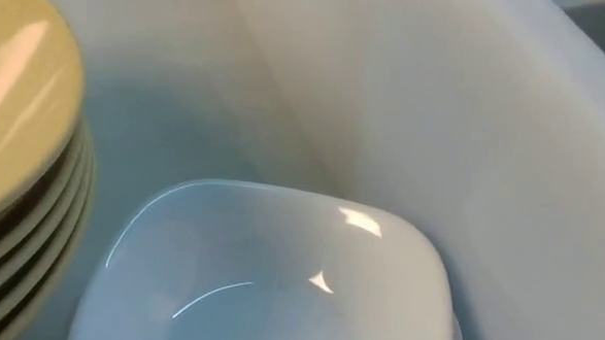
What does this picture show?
It shows a stack of yellowish dishes and a glossy, pale, rounded-square dish inside a smooth white basin or container.
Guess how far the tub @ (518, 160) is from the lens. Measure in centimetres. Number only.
29.3
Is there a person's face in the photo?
No, there isn't.
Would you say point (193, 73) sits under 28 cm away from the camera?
No.
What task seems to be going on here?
Handling or sorting dishes
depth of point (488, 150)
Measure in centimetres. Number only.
31.0
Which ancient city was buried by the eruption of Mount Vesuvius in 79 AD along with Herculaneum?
Pompeii was buried by the eruption.
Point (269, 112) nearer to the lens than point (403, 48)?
No.
